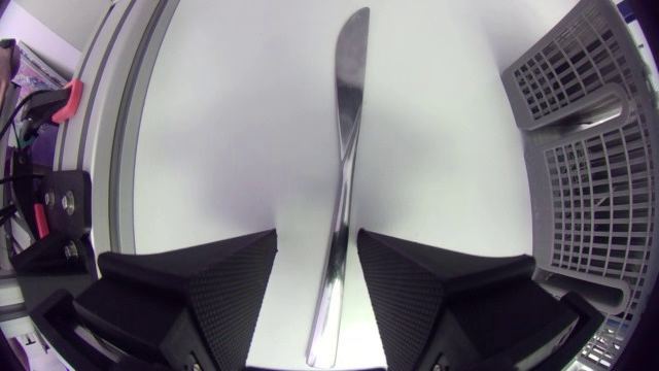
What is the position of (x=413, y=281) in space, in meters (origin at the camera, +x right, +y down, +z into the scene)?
(0.028, 0.033, 0.062)

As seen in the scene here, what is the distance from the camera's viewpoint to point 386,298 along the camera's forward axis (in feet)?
0.267

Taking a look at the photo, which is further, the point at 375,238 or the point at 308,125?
the point at 308,125

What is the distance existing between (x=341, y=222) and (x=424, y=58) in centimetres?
11.6

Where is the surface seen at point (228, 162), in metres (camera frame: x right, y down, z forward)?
(-0.051, -0.006, 0.124)

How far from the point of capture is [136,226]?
12.0cm

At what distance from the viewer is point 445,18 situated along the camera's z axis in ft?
0.438

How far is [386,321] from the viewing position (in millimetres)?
79

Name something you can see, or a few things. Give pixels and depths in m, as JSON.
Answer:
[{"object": "knife", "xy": [346, 155], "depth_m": 0.122}]

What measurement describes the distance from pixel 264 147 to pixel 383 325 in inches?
4.16

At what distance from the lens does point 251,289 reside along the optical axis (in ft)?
0.293

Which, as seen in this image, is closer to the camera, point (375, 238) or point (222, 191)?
point (375, 238)

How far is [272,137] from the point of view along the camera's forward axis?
4.90 inches

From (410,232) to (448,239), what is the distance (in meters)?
0.025

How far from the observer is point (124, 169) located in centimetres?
11.4

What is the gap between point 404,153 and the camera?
122 millimetres

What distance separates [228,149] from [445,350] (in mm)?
132
